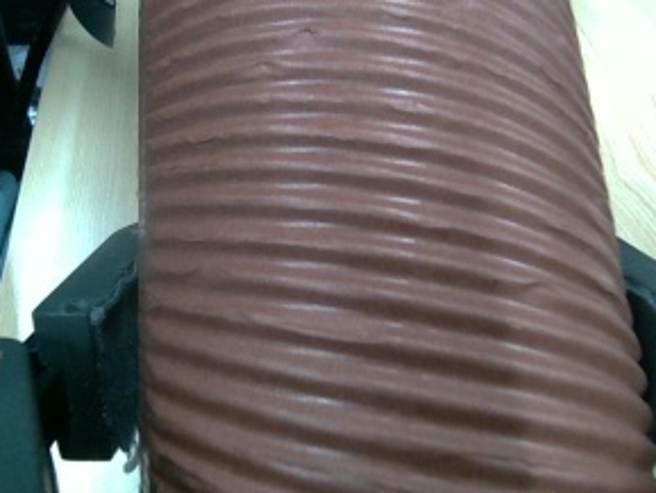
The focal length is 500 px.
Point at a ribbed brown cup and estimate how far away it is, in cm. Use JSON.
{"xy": [391, 351], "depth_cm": 5.0}
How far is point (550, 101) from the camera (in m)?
0.064
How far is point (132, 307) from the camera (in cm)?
7.5
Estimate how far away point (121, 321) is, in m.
0.072
